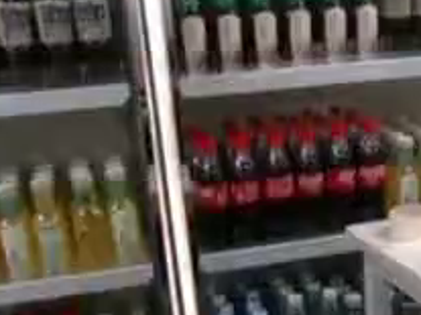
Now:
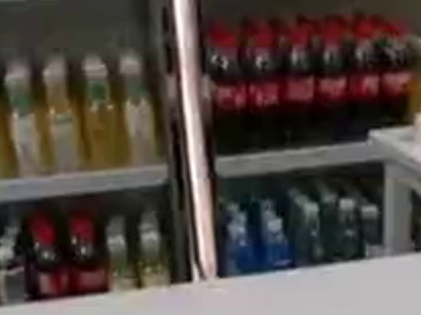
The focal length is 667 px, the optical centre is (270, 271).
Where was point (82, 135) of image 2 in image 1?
[69, 239]
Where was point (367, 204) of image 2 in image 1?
[349, 292]
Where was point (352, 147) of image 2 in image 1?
[332, 239]
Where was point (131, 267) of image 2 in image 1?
out of view
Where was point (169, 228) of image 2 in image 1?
out of view
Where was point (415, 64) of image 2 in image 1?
[390, 157]
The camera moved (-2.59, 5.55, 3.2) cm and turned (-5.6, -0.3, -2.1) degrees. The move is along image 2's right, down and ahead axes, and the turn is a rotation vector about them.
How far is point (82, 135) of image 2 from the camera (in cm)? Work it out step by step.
In image 1: (69, 239)
Lens distortion: small
Without the rotation = (69, 239) rotated by (5.6, 0.3, 2.1) degrees = (73, 166)
Parallax in y = 166 − 135 = 31 px
Pixels from centre = 166 − 271 = -105 px
Depth = (focal length × move down − pixels from centre × move ahead) / parallax = (667 × 5.55 − (-105) × 3.2) / 31 = (3701.85 − (-336)) / 31 = 4037.85 / 31 = 130.3 cm
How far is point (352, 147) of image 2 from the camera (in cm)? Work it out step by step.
In image 1: (332, 239)
Lens distortion: small
Without the rotation = (332, 239) rotated by (5.6, 0.3, 2.1) degrees = (338, 176)
Parallax in y = 176 − 147 = 29 px
Pixels from centre = 176 − 271 = -95 px
Depth = (focal length × move down − pixels from centre × move ahead) / parallax = (667 × 5.55 − (-95) × 3.2) / 29 = (3701.85 − (-304)) / 29 = 4005.85 / 29 = 138.1 cm
